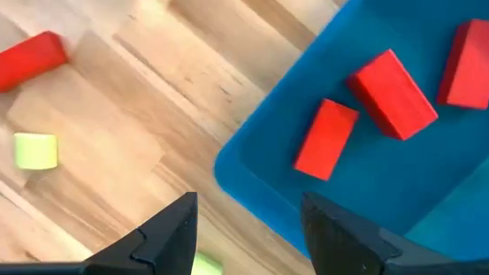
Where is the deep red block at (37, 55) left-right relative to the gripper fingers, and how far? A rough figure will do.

It comes to 17 centimeters left.

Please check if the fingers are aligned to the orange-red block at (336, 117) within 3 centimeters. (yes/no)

No.

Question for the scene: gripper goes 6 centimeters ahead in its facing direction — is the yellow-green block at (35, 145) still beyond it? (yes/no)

Yes.

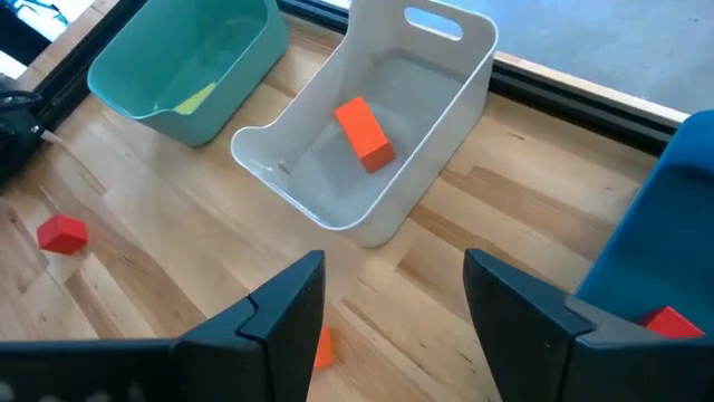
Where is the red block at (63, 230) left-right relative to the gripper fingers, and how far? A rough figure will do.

It comes to 33 centimeters left.

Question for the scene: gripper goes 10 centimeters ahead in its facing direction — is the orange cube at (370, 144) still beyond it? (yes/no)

Yes.

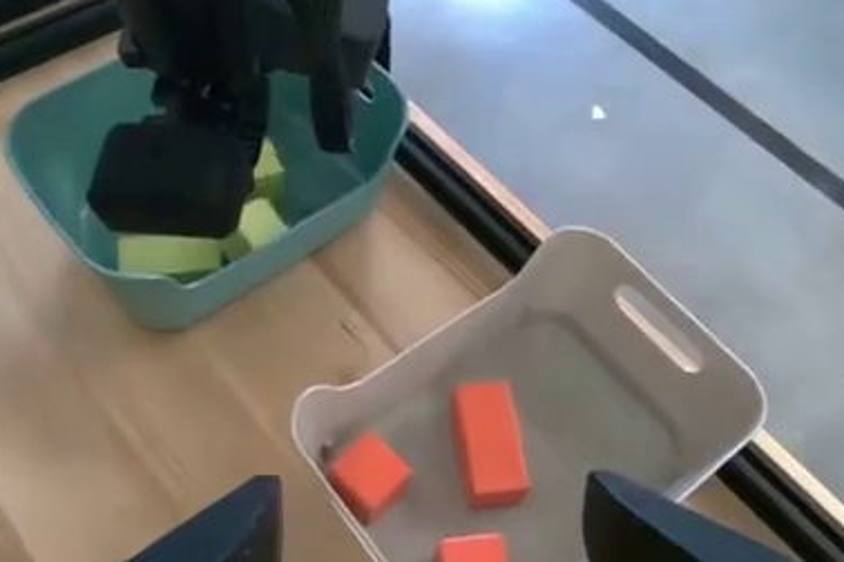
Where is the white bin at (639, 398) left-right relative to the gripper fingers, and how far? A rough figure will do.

It comes to 14 centimeters right.

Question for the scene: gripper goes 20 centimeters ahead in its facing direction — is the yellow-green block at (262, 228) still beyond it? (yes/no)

Yes.

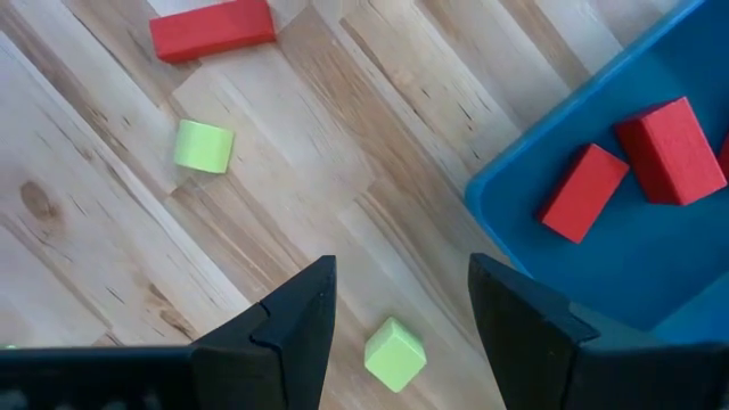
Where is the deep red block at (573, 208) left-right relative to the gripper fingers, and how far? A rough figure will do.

It comes to 12 centimeters right.

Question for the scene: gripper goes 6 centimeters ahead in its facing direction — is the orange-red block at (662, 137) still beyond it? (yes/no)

Yes.

